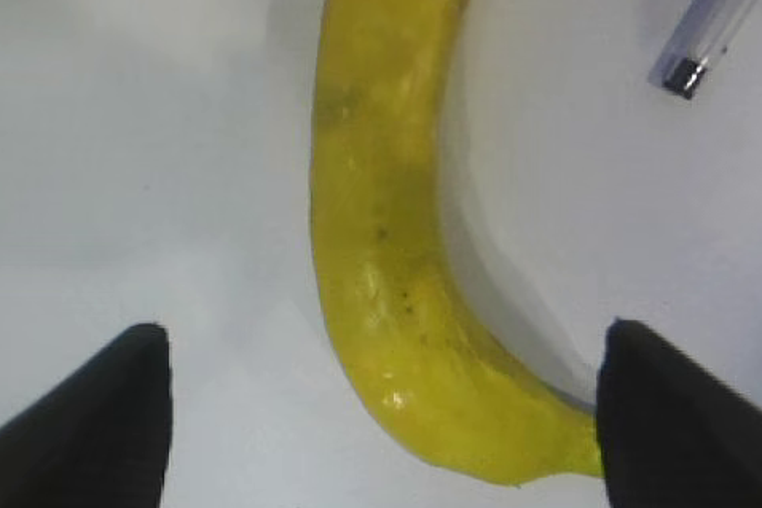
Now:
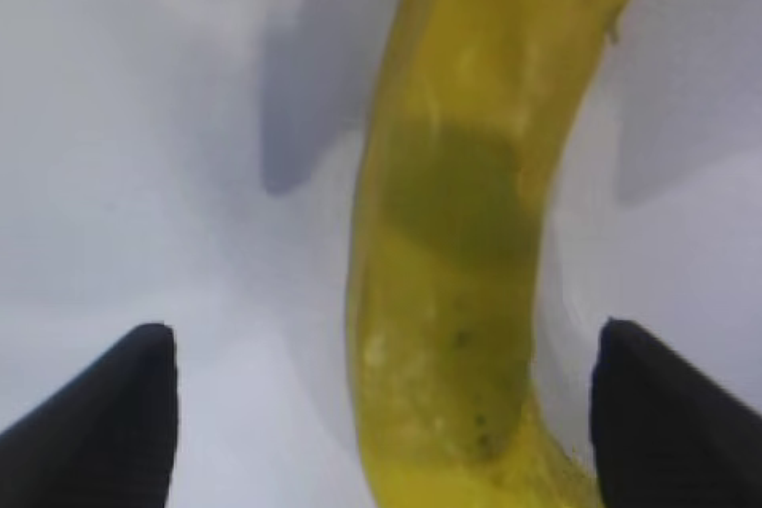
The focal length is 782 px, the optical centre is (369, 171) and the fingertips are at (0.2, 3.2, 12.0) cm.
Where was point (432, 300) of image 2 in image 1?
[359, 214]
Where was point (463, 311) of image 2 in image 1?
[381, 214]
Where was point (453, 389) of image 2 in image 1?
[381, 272]
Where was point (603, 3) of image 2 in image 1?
out of view
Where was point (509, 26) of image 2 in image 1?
[383, 15]
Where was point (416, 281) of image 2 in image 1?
[346, 196]
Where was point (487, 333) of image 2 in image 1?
[400, 228]
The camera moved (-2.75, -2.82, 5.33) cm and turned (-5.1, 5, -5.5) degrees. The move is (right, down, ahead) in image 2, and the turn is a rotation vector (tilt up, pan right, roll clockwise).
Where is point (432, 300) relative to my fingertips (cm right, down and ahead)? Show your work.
Match in image 1: (359, 214)
Lens distortion: small
Without the rotation = (359, 214) rotated by (5.1, -5, 5.5) degrees = (290, 140)
Shift in y = 140 - 300 = -160 px
Pixels from centre = 140 - 171 = -31 px
Depth = (focal length * move down - pixels from centre * move ahead) / shift = (782 * (-2.82) - (-31) * 5.33) / (-160) = (-2205.24 - (-165.23)) / (-160) = -2040.01 / (-160) = 12.8 cm
Right of the camera = (x - centre x) * depth / focal length = (432 - 369) * 12.8 / 782 = 1.0 cm
Down from the camera = (y - centre y) * depth / focal length = (300 - 171) * 12.8 / 782 = 2.1 cm
From the fingertips = (right, down, depth) - fingertips = (1.0, 2.1, 12.8) - (0.2, 3.2, 12.0) = (0.8, -1.1, 0.8) cm
If I closed now, would that point be between the fingertips? maybe
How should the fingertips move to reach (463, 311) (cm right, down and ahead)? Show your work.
Match in image 1: (381, 214)
Lens distortion: small
Without the rotation = (381, 214) rotated by (5.1, -5, 5.5) degrees = (312, 142)
Shift in y = 142 - 311 = -169 px
Pixels from centre = 142 - 171 = -29 px
Depth = (focal length * move down - pixels from centre * move ahead) / shift = (782 * (-2.82) - (-29) * 5.33) / (-169) = (-2205.24 - (-154.57)) / (-169) = -2050.67 / (-169) = 12.1 cm
Right of the camera = (x - centre x) * depth / focal length = (463 - 369) * 12.1 / 782 = 1.5 cm
Down from the camera = (y - centre y) * depth / focal length = (311 - 171) * 12.1 / 782 = 2.2 cm
From the fingertips = (right, down, depth) - fingertips = (1.5, 2.2, 12.1) - (0.2, 3.2, 12.0) = (1.3, -1.0, 0.1) cm
If I closed now, would that point be between the fingertips? maybe
